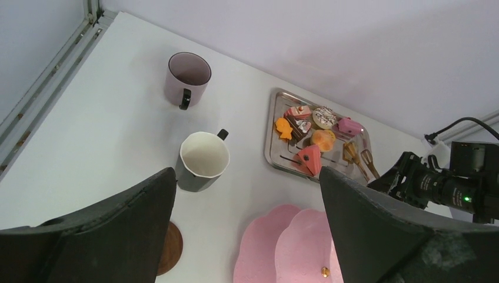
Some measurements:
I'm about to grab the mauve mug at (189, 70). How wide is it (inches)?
About 3.1 in across.
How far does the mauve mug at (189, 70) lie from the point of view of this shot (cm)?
Roughly 57.3 cm.
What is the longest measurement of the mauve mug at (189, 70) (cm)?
About 11.8 cm, I think.
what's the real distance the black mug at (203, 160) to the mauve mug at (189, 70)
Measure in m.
I'd say 0.222 m.
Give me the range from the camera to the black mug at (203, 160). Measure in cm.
Its depth is about 48.6 cm.
